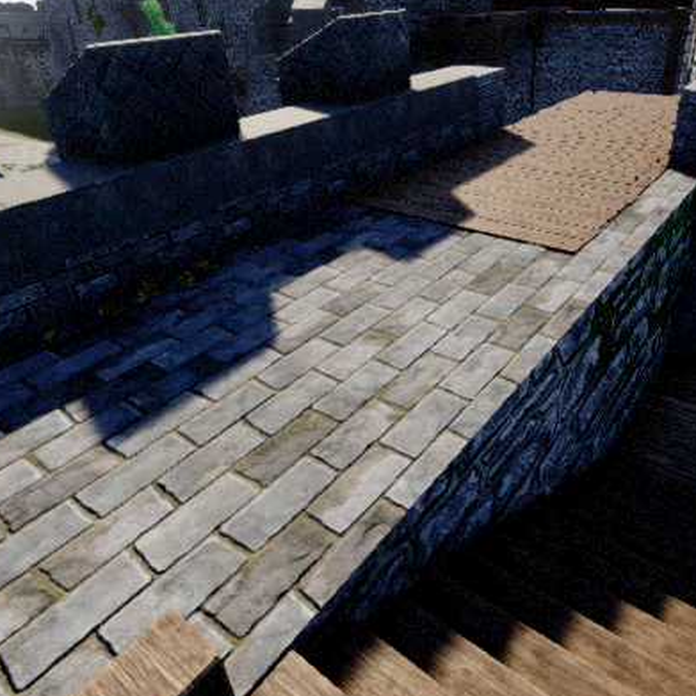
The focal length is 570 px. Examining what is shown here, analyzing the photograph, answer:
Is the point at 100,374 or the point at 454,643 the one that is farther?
the point at 100,374

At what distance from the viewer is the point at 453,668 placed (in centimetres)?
275

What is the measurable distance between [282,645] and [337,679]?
0.95 ft

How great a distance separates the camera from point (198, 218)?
18.4 ft

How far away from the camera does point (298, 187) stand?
640cm

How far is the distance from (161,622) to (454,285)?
144 inches

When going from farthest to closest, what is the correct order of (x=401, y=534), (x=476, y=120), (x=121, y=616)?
(x=476, y=120) → (x=401, y=534) → (x=121, y=616)

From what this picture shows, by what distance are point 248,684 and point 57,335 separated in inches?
136

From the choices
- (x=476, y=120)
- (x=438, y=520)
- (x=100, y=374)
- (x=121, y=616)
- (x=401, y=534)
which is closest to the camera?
(x=121, y=616)

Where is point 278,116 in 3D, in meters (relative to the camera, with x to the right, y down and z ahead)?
(-0.79, -2.74, 6.56)

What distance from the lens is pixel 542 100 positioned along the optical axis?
22153 mm

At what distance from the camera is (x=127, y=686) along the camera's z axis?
183 cm

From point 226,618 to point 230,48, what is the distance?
4333cm

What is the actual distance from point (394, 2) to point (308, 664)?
24053 millimetres

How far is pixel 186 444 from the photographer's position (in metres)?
3.62

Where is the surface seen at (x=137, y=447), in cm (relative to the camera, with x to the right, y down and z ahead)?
(-124, 57, 366)

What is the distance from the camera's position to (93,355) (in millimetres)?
4563

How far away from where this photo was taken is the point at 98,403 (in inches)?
161

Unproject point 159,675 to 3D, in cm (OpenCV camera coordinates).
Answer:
(-54, 95, 184)

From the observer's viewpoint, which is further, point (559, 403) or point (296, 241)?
point (296, 241)

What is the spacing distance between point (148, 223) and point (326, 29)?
3359 millimetres

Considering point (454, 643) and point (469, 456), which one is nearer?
point (454, 643)

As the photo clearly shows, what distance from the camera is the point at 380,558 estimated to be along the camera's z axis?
291cm
